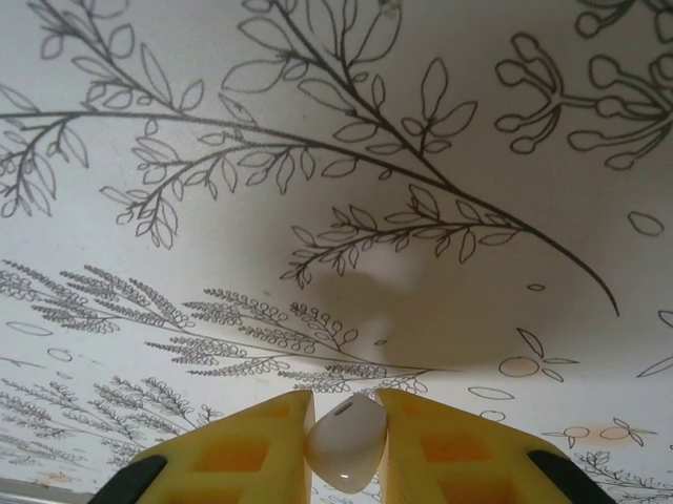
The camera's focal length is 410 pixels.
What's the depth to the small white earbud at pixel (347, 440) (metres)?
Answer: 0.075
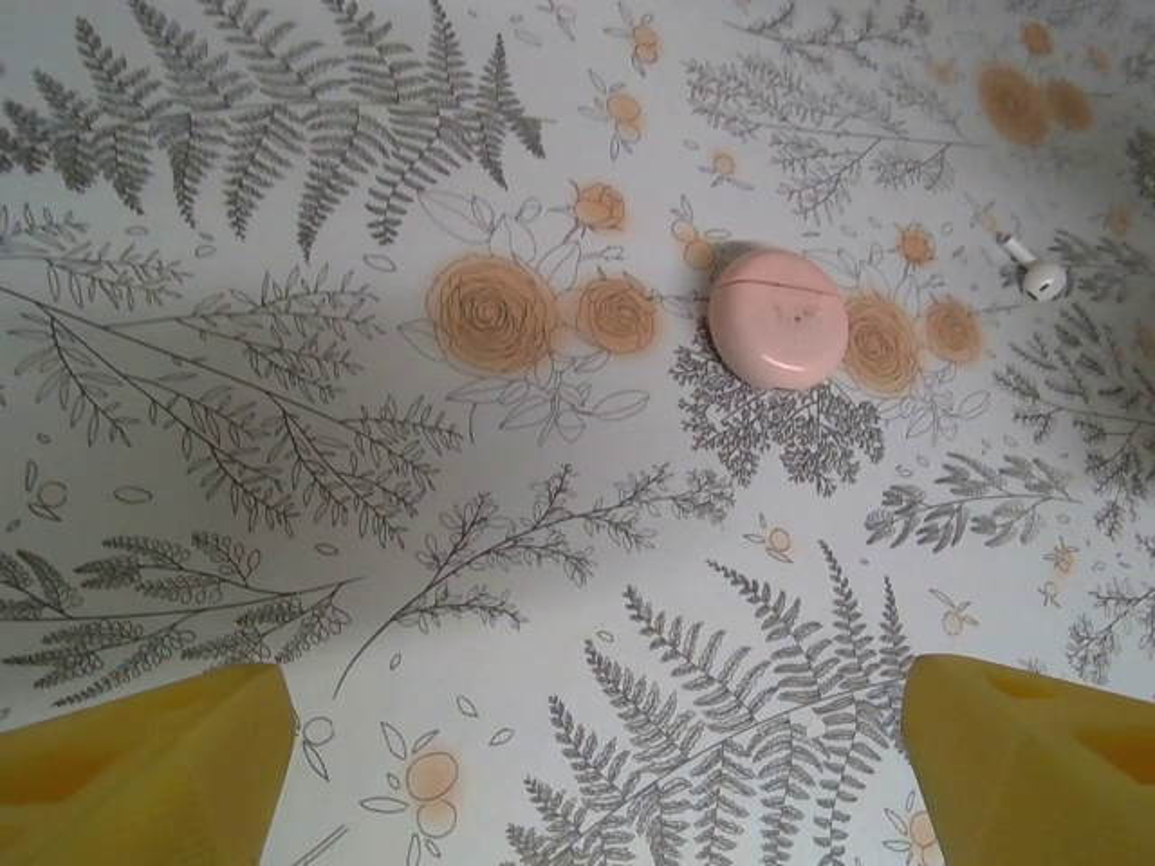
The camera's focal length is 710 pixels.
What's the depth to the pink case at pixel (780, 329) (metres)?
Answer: 0.225
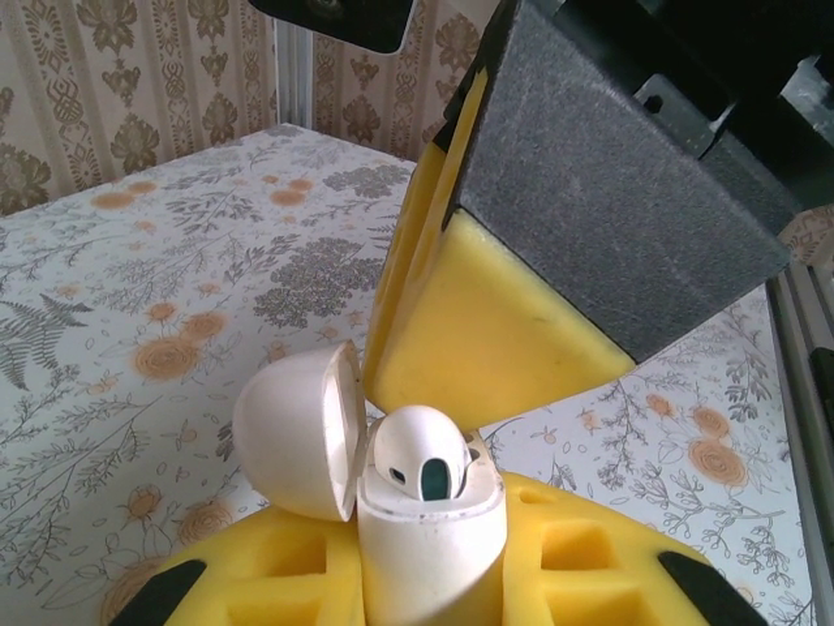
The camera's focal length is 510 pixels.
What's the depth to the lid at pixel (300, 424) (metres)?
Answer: 0.061
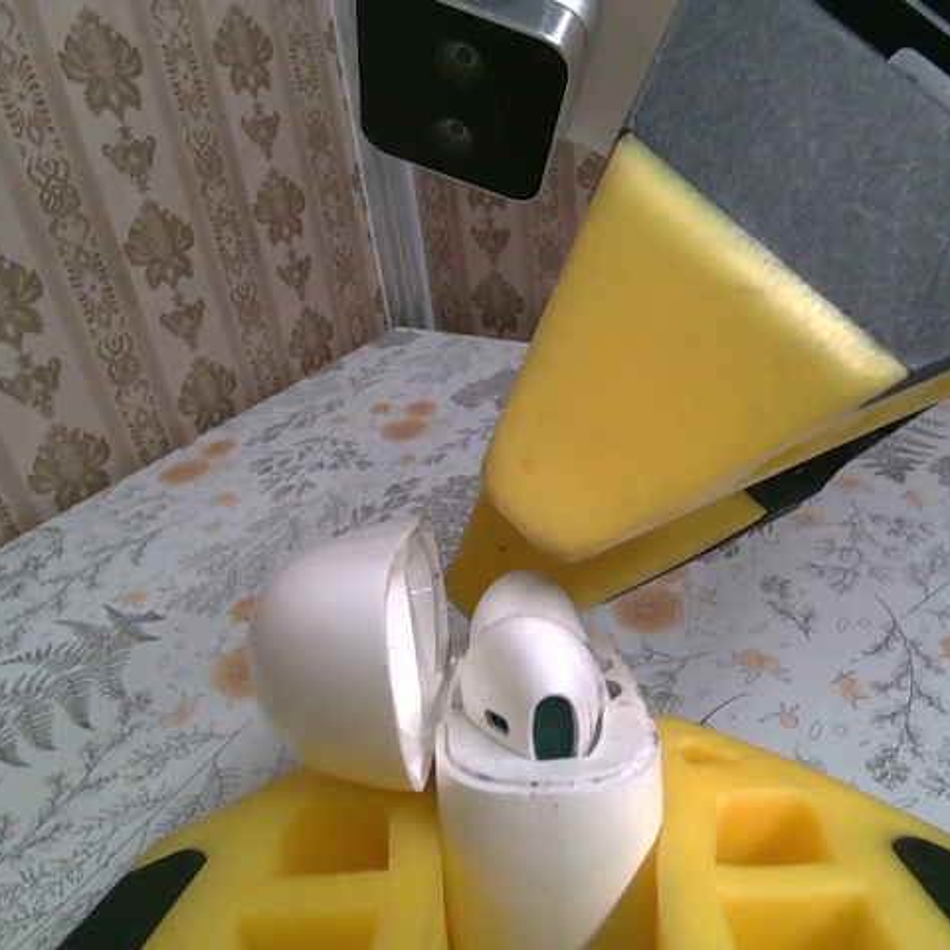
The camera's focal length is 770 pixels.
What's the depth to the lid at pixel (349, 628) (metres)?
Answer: 0.062
